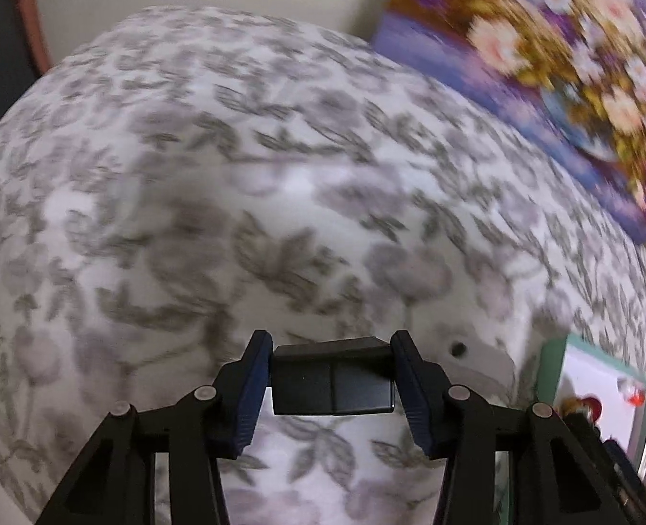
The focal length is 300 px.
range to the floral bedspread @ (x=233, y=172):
0.209 m
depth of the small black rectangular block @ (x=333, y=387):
0.107 m
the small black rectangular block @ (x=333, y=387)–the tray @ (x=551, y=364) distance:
0.201 m
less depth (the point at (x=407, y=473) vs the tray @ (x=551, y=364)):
the point at (x=407, y=473)
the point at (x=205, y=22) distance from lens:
0.317 m
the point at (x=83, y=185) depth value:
0.188 m
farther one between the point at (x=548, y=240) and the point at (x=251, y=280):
the point at (x=548, y=240)
